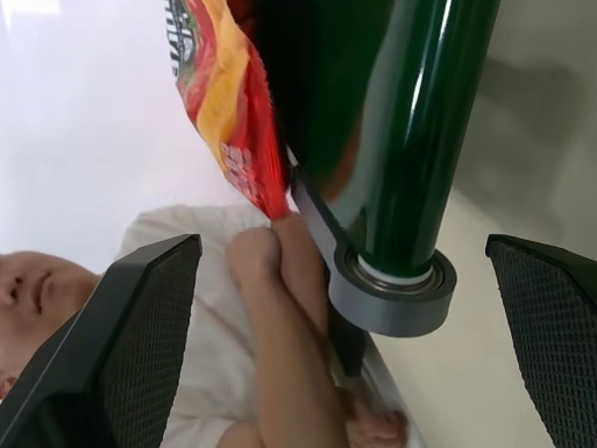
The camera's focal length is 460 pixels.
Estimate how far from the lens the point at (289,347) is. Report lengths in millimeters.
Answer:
about 530 mm
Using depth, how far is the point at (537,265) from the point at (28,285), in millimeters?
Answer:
about 583 mm
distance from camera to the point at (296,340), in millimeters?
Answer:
about 539 mm
